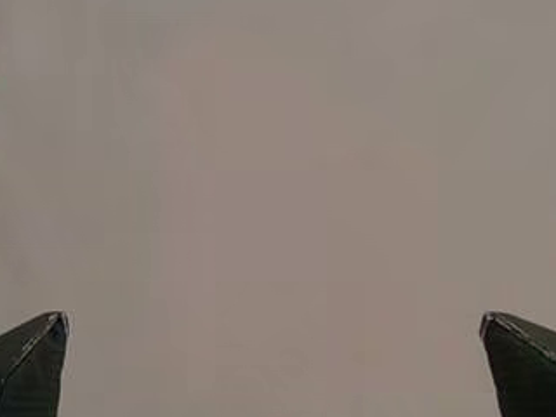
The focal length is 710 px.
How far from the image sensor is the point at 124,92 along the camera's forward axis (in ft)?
1.038

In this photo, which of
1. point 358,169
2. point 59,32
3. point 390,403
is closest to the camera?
point 390,403

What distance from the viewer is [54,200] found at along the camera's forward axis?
0.273 metres

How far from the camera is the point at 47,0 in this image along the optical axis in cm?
38.0

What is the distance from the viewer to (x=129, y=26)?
1.159 feet

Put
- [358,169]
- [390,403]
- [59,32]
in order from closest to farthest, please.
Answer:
[390,403] → [358,169] → [59,32]

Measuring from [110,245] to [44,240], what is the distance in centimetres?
2.7

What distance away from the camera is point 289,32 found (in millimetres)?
338

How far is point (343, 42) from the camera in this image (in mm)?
329

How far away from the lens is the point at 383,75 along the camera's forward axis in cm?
31.0

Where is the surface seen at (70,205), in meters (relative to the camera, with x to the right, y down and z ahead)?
(-0.082, -0.001, 0.270)

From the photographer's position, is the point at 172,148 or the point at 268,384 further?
the point at 172,148

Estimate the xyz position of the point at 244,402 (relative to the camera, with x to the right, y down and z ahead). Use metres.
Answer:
(-0.011, 0.058, 0.209)

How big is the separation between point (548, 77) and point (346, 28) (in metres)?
0.091

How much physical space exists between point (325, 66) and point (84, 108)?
0.109m

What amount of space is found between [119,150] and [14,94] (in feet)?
0.236

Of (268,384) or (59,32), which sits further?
(59,32)

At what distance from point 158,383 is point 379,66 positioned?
0.173 metres

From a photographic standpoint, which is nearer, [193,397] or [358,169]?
[193,397]

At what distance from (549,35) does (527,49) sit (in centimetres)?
1.4

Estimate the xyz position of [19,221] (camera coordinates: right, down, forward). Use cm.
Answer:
(-10.1, 0.5, 26.7)

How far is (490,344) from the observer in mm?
110

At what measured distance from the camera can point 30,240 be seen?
0.259 m
